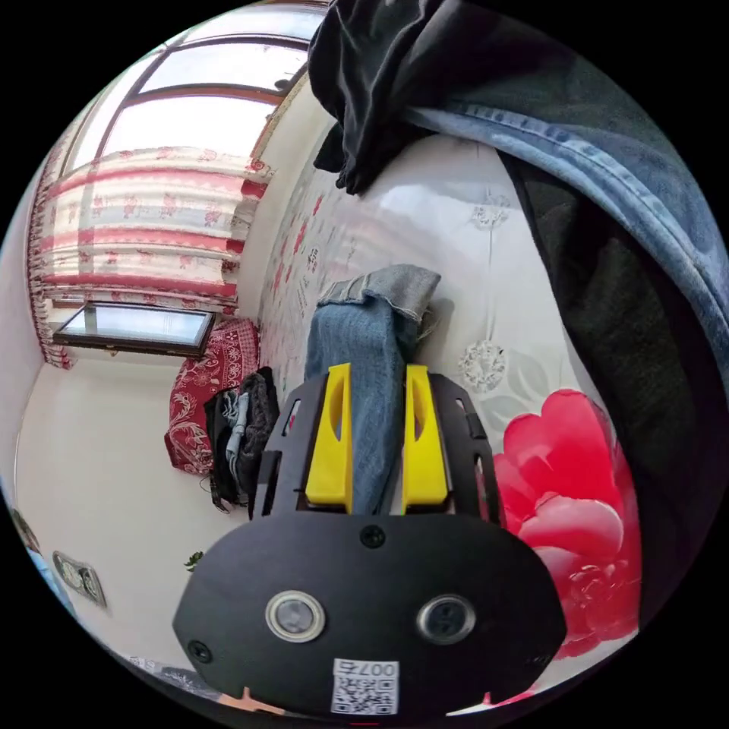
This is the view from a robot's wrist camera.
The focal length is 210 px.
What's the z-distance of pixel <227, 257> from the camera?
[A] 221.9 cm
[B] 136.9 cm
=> B
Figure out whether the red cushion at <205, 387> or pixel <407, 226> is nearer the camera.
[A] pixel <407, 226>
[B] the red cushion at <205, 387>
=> A
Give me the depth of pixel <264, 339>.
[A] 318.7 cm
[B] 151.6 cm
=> B
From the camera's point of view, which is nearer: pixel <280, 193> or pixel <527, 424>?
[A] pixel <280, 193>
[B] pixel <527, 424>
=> B
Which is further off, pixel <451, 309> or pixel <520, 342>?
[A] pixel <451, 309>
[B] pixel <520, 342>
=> A
